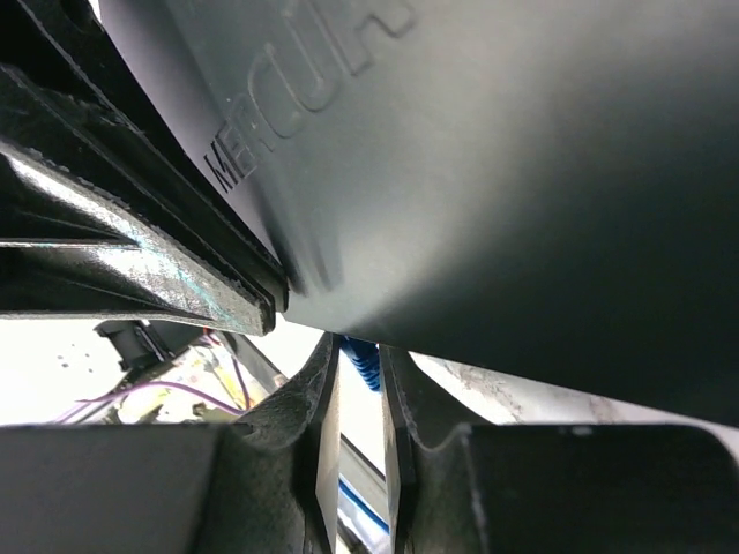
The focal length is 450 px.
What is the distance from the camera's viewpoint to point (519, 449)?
0.032 metres

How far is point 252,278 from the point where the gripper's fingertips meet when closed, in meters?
0.050

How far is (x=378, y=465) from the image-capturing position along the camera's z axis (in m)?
0.317

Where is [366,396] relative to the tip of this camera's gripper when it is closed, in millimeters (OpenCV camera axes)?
(2, 40, 81)

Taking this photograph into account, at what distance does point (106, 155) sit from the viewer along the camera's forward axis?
95 mm

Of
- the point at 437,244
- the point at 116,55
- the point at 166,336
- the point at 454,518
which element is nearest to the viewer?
the point at 454,518

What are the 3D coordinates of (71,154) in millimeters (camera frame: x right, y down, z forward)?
(-59, -25, 90)

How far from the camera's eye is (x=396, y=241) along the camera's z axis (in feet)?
0.226

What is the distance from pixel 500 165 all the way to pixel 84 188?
3.26 inches

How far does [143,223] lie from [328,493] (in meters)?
0.066

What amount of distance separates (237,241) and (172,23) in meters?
0.047

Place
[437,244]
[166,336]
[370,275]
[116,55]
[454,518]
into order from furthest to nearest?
[166,336], [116,55], [370,275], [437,244], [454,518]

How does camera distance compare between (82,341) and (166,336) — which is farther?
(166,336)

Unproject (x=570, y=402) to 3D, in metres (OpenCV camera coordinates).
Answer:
(0.044, 0.027, 0.097)

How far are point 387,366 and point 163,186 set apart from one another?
0.220 feet

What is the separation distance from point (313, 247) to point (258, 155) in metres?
0.022

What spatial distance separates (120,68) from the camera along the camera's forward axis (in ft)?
0.339

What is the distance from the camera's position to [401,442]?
65 mm

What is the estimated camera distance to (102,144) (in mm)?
96

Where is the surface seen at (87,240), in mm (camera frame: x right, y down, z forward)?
(-63, -8, 100)

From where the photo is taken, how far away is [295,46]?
0.060 meters

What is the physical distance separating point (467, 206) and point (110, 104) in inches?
3.40

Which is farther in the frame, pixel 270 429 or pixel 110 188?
pixel 110 188

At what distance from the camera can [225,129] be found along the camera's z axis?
0.095 meters

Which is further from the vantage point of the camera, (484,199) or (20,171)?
(20,171)

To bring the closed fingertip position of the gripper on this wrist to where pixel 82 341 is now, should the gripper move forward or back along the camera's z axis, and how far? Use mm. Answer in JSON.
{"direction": "forward", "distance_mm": 340}

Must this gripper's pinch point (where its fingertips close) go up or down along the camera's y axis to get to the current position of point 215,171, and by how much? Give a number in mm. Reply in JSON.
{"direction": "up", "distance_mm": 48}
